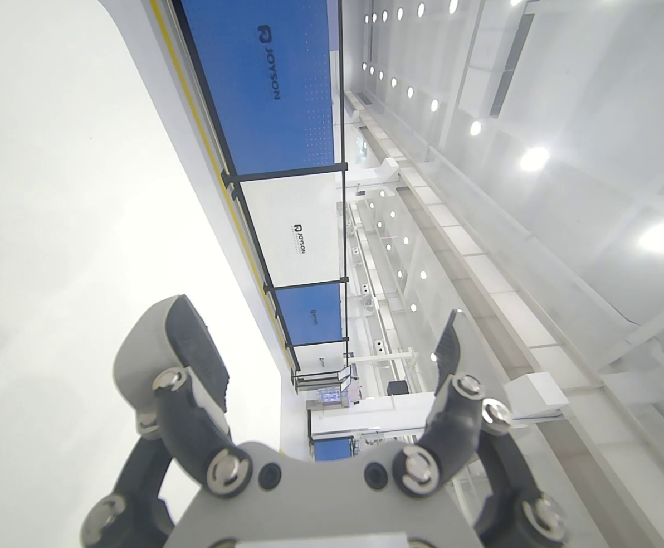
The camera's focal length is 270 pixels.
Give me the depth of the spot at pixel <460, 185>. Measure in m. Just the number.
4.781

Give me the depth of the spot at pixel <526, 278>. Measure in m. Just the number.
3.578

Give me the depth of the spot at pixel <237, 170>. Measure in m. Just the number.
2.345

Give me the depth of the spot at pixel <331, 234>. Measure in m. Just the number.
2.384

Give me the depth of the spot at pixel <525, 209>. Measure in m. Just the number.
3.573

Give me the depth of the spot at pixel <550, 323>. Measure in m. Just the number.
3.188

